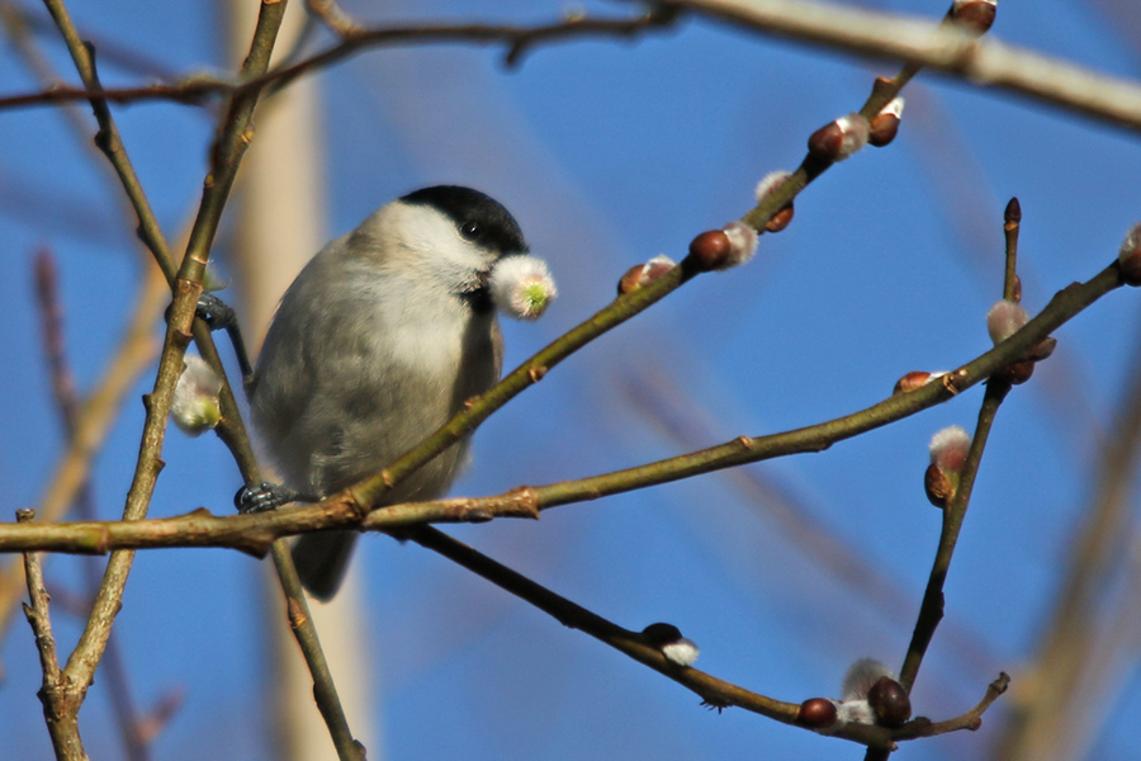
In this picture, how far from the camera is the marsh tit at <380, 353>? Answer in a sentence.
It's 0.37 meters away.
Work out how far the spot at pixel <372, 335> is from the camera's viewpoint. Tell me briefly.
Approximately 0.37 meters.
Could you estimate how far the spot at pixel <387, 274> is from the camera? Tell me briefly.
Somewhere near 0.38 meters.
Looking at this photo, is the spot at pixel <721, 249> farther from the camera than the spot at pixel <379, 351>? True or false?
False
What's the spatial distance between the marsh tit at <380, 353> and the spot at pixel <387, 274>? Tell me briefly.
approx 0.02 meters
